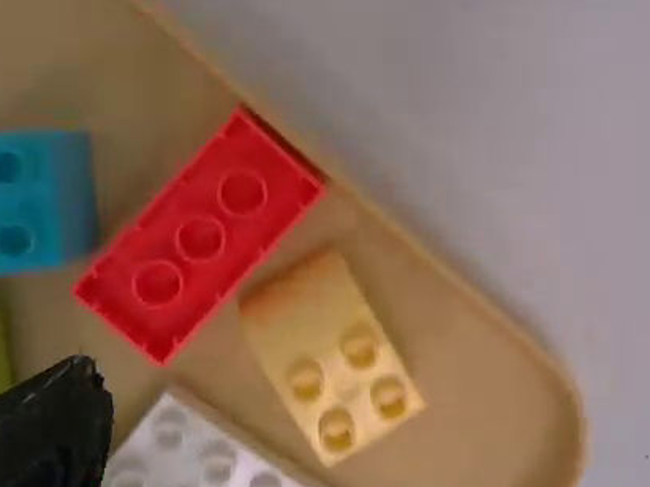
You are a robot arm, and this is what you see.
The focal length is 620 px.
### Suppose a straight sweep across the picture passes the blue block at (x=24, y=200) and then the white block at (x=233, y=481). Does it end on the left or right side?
right

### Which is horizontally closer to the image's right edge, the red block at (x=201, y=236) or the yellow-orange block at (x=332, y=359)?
the yellow-orange block

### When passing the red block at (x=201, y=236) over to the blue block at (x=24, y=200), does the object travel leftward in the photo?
yes

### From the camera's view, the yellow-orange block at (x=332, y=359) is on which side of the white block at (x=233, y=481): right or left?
right

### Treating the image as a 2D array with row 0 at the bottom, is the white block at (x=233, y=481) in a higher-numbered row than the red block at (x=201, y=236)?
no

